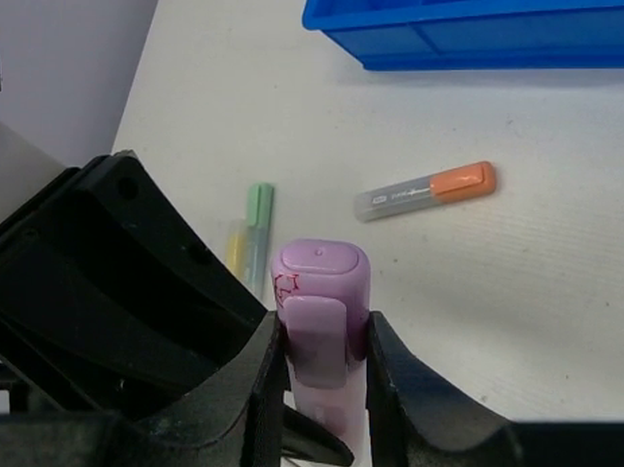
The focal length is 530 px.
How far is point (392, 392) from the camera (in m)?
0.088
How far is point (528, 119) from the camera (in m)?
0.376
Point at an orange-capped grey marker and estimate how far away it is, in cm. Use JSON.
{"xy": [426, 193], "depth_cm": 39.9}
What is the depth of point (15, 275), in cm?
14.8
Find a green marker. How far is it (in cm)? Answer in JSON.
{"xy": [256, 209], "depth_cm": 50.4}
